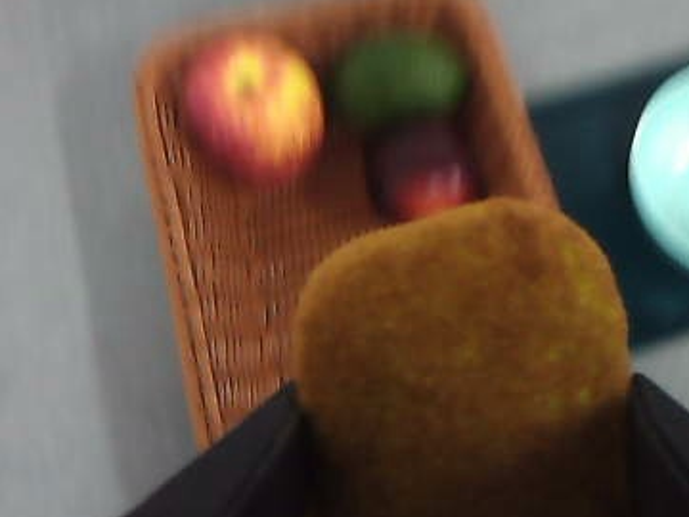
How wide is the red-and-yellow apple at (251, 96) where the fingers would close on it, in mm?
72 mm
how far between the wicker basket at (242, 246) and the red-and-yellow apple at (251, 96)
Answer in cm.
8.5 cm
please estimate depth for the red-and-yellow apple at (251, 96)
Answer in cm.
44.4 cm
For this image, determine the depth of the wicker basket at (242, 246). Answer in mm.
476 mm
